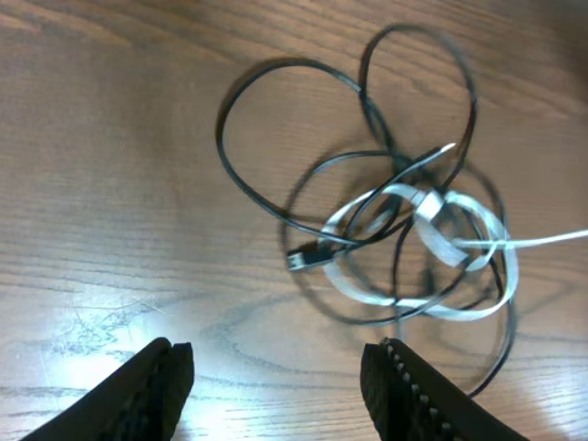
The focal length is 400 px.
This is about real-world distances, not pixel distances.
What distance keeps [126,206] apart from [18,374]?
140 millimetres

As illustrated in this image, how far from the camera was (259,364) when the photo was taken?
1.090 ft

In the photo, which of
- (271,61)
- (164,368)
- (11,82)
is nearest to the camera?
(164,368)

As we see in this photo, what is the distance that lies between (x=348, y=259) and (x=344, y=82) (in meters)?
0.153

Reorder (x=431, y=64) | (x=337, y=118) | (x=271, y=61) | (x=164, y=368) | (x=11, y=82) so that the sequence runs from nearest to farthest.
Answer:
1. (x=164, y=368)
2. (x=11, y=82)
3. (x=271, y=61)
4. (x=337, y=118)
5. (x=431, y=64)

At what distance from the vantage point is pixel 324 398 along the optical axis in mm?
355

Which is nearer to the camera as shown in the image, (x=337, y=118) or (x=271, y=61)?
(x=271, y=61)

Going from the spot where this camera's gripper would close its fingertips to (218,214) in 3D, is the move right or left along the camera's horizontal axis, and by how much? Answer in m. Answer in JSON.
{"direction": "left", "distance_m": 0.055}

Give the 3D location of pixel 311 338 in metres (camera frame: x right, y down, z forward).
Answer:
(0.015, 0.103, 0.348)

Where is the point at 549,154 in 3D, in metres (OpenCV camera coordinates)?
(0.271, -0.070, 0.431)

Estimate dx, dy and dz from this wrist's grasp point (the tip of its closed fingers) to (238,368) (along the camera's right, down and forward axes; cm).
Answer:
(-4.2, 8.8, 23.1)

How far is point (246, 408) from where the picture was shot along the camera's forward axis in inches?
13.02

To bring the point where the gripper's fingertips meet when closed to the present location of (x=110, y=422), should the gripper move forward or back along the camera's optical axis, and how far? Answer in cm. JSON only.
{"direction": "back", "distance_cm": 3.4}

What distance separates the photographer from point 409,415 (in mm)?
79

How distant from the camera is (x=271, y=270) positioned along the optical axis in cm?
33.1

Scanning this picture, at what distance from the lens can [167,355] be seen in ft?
0.300

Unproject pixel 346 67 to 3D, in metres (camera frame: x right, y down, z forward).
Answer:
(0.044, -0.131, 0.345)

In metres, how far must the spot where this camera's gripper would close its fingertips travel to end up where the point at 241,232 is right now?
0.230

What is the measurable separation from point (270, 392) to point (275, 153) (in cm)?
20.1

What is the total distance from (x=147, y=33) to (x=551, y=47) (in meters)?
0.405

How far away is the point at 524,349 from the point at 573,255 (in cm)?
12.0

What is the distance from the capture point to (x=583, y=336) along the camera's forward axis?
0.465 m

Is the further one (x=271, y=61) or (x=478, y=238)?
(x=478, y=238)

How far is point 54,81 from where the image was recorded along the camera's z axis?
10.59 inches

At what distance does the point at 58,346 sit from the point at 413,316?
302mm

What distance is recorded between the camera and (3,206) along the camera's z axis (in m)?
0.262

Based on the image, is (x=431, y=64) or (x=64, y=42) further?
(x=431, y=64)
